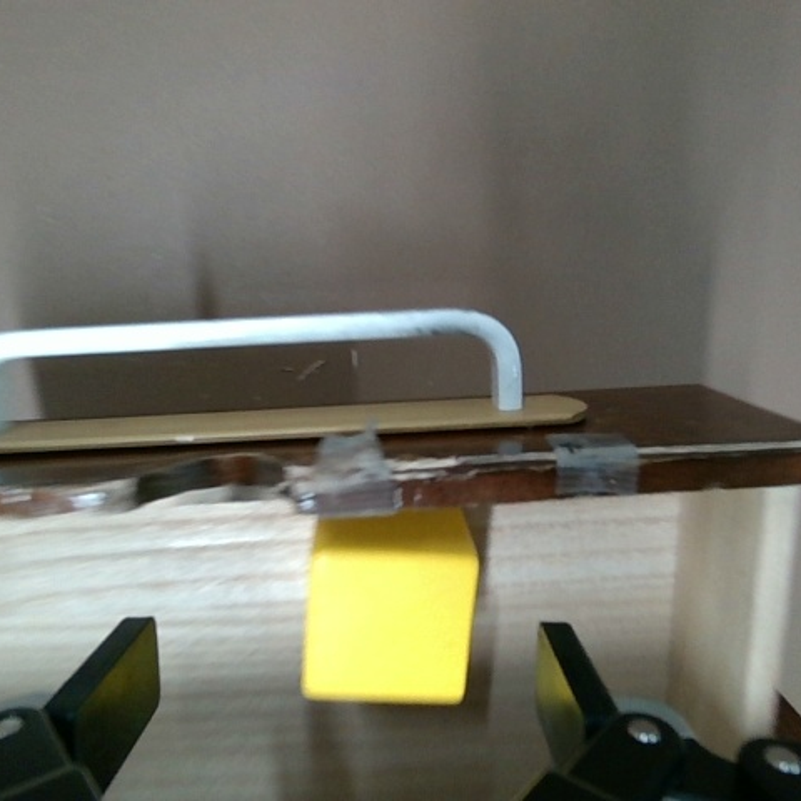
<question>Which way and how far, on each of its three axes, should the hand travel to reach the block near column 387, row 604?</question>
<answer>0.9 cm right, then 0.1 cm up, then 1.7 cm forward</answer>
